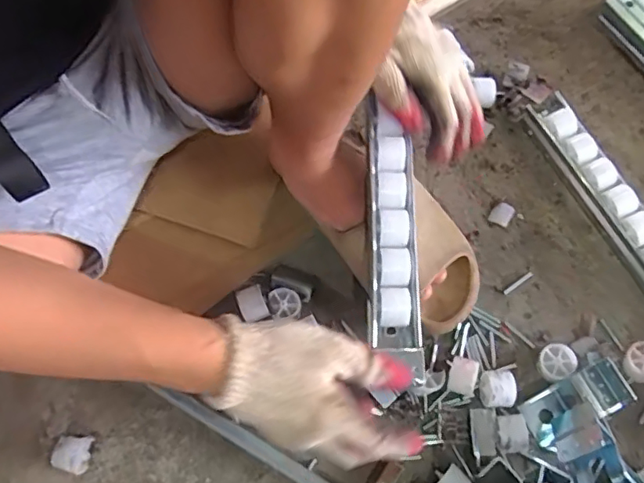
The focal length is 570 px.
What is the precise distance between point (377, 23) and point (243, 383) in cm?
24.6

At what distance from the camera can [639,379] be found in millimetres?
528

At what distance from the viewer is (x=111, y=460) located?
565 millimetres

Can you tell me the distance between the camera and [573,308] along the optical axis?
57.7 centimetres

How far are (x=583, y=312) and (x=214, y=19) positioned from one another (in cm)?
44.8

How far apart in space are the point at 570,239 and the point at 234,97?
38.3cm

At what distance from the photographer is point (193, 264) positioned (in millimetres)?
622

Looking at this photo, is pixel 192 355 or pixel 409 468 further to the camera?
pixel 409 468

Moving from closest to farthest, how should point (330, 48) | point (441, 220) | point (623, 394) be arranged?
point (330, 48) < point (623, 394) < point (441, 220)

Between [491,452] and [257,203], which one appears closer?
[491,452]

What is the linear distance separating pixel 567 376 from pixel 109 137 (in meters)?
0.468

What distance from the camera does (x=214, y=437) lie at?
56.4 cm

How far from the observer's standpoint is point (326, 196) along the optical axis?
0.557 metres

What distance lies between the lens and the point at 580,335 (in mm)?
563

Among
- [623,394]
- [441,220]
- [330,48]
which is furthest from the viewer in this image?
[441,220]

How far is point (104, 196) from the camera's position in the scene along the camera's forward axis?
54.9 centimetres

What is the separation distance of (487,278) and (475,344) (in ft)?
0.256

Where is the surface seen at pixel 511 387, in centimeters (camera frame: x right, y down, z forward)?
(18.1, 14.0, 52.1)

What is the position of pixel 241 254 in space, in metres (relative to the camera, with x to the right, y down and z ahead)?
(-0.085, 0.015, 0.627)

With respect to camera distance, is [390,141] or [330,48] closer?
[330,48]

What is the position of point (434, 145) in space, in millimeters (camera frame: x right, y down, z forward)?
(108, -90, 539)

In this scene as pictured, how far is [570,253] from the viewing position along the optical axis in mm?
598

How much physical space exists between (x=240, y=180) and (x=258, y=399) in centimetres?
31.3
